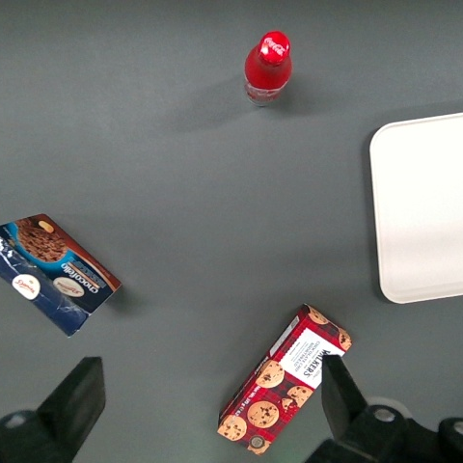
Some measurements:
Prompt: Relative to where the red bottle is, is the long red cookie box at (x=285, y=382) closer to the lens or farther from it?
Response: farther

Prompt: As seen in the frame, should the long red cookie box at (x=285, y=382) be carried up or down to reach the red bottle?
Response: up

Prompt: Which way along the left-right axis of the frame is the long red cookie box at (x=285, y=382) from the hand?
Response: right

Prompt: is the red bottle left of the gripper? Yes or no?
Response: no

